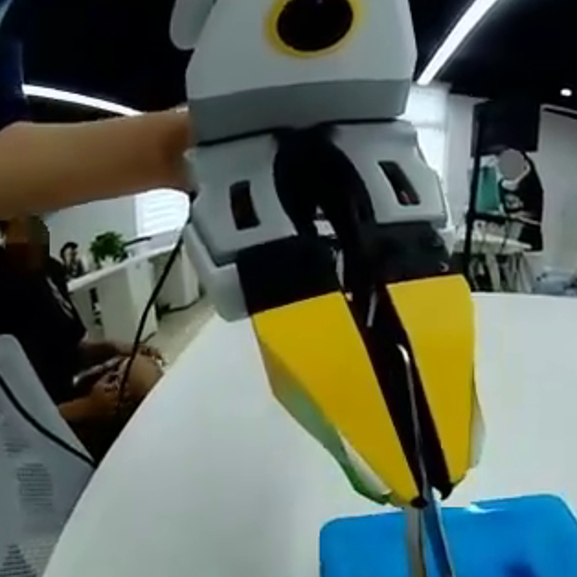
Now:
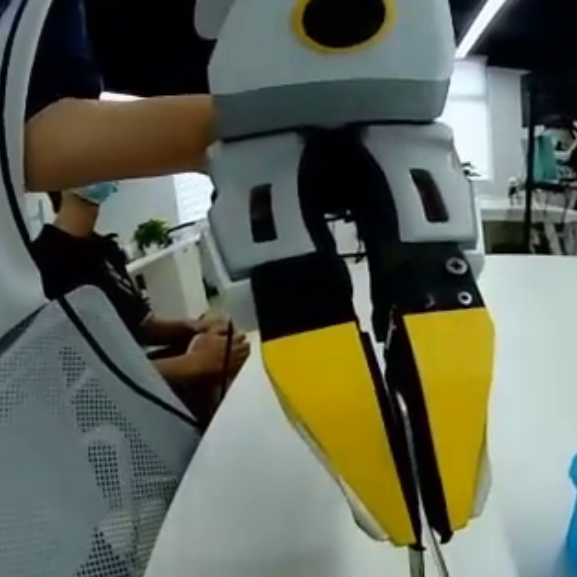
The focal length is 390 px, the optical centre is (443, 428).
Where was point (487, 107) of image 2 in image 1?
[446, 134]
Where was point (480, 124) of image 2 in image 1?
[438, 149]
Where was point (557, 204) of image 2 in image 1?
[499, 235]
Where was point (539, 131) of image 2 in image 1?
[485, 161]
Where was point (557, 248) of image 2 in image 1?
[497, 279]
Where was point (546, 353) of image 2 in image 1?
hidden
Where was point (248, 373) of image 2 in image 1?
[141, 414]
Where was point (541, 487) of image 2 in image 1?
hidden
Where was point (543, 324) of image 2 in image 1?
hidden
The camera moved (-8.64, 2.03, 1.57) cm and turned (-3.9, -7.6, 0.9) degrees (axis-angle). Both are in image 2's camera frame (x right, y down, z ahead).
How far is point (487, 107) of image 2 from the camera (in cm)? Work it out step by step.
Match in image 1: (446, 134)
Lens distortion: too large to triangulate
Estimated depth ≈ 317.2 cm
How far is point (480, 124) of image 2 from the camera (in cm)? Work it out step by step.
Match in image 1: (438, 149)
Lens distortion: too large to triangulate
Estimated depth ≈ 329.0 cm
